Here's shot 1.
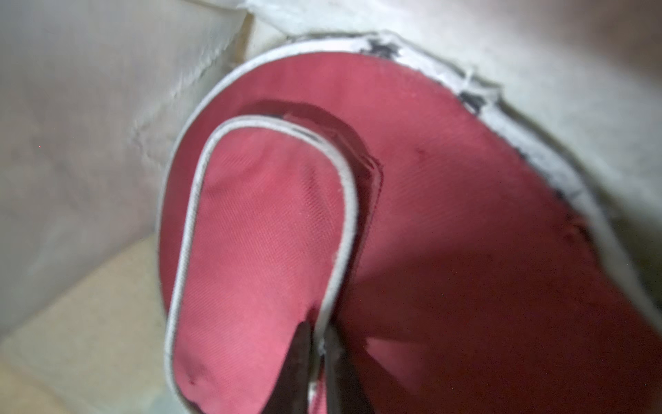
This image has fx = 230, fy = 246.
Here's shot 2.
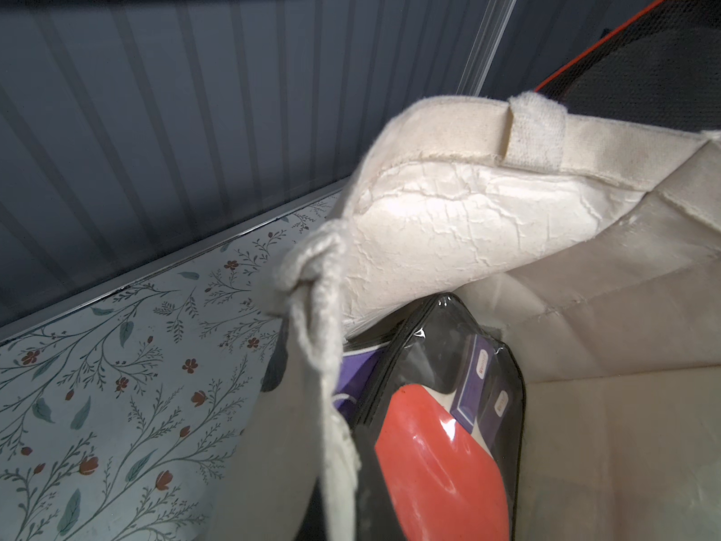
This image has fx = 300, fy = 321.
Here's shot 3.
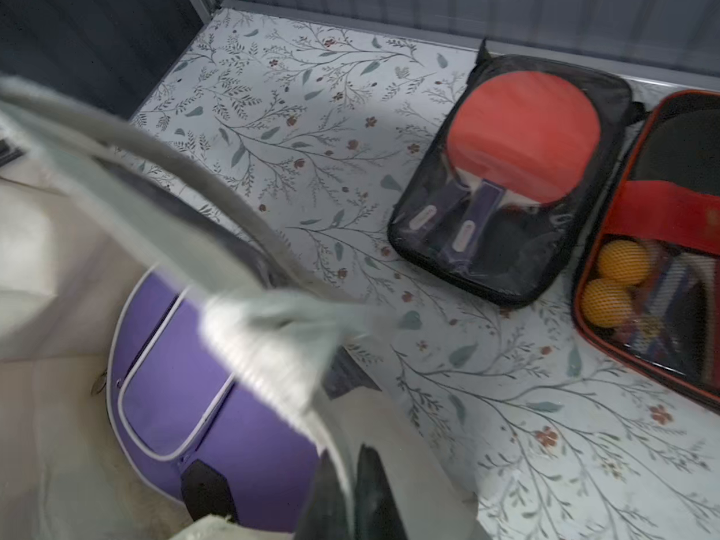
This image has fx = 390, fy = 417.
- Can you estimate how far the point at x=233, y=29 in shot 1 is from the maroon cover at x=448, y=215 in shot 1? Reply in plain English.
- A straight line from the maroon cover at x=448, y=215 in shot 1 to the point at x=233, y=29 in shot 1 would be 4.9 in long.
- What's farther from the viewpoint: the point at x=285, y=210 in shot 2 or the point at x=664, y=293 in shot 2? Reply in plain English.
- Given the point at x=285, y=210 in shot 2 and the point at x=664, y=293 in shot 2, the farther one from the lens is the point at x=285, y=210 in shot 2.
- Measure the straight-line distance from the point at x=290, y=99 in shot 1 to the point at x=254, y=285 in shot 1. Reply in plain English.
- The distance of the point at x=290, y=99 in shot 1 from the point at x=254, y=285 in shot 1 is about 3.1 in.
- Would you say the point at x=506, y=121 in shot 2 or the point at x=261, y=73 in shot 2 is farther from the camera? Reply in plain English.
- Ranking the point at x=506, y=121 in shot 2 and the point at x=261, y=73 in shot 2 by depth, the farther comes out as the point at x=261, y=73 in shot 2.
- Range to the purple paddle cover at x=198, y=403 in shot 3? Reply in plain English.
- The distance between the lens and the purple paddle cover at x=198, y=403 in shot 3 is 10.1 in.
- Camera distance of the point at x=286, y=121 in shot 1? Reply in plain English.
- Relative to the camera, the point at x=286, y=121 in shot 1 sits at a depth of 3.8 in.
